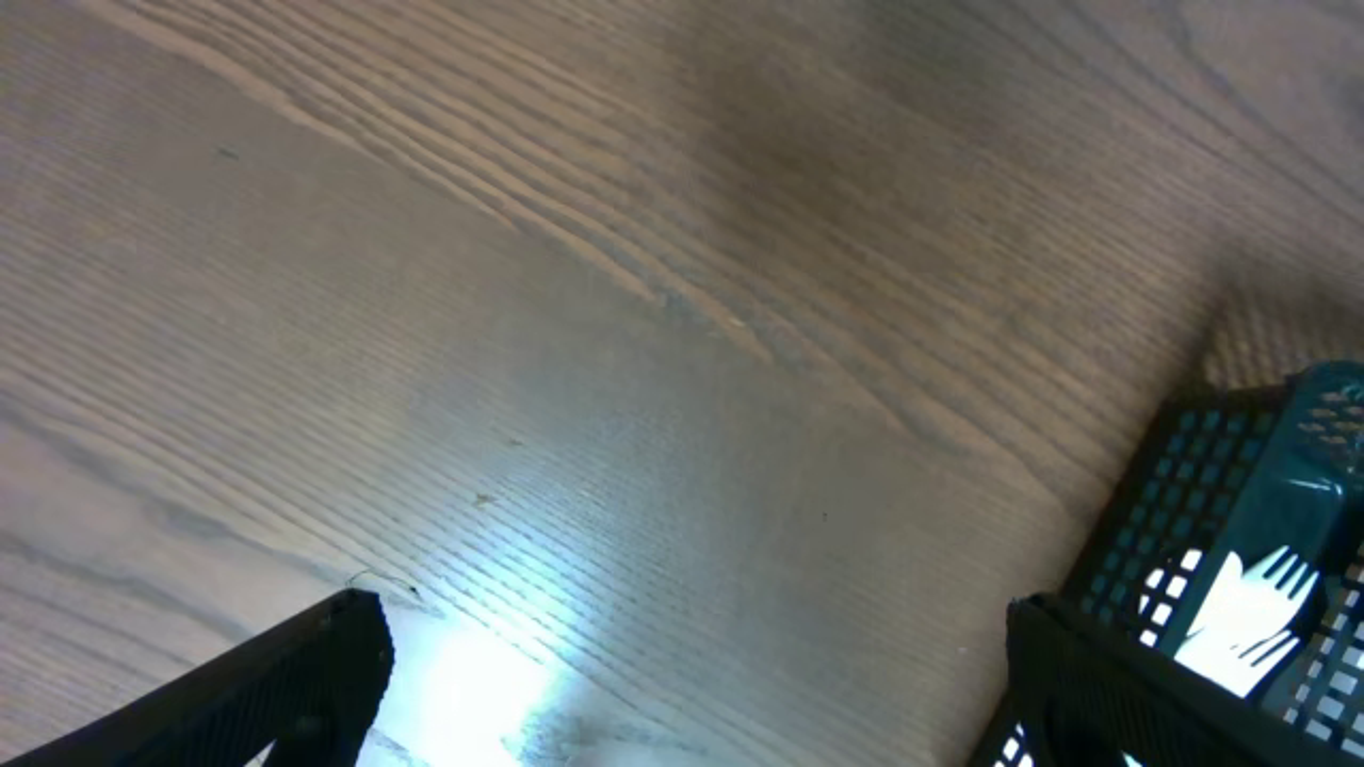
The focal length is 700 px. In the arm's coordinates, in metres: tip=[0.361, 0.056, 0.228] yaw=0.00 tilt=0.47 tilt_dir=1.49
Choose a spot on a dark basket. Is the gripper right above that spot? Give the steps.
Dark basket: pixel (1243, 486)
Where the gripper would land: (663, 462)
Error right in the picture ≈ 0.220 m
Error up in the picture ≈ 0.000 m
Picture right, in the arm's axes = (cos(yaw), sin(yaw)) = (cos(0.00), sin(0.00)) = (1.000, 0.000)
Picture up, in the arm's axes = (-sin(yaw), cos(yaw)) = (0.000, 1.000)
Move = error right × picture right + error up × picture up = 0.220 × (1.000, 0.000) + 0.000 × (0.000, 1.000) = (0.220, 0.000) m
New position = tip + move = (0.361, 0.056) + (0.220, 0.000) = (0.581, 0.056) m
Length of the move = √(0.220² + 0.000²) = 0.220 m
Lined up (within 0.02 m)? 0.220 ≥ 0.02, so no
